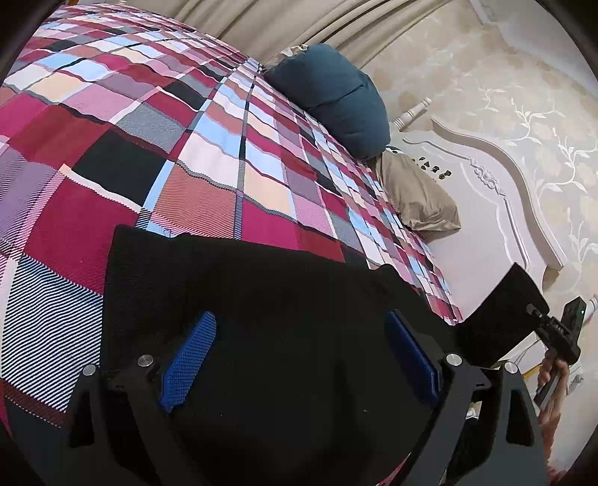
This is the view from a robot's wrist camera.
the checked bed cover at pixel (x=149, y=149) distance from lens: 143 mm
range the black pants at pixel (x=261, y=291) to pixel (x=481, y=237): 1020 mm
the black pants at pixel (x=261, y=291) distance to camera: 141 mm
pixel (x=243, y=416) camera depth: 90 mm
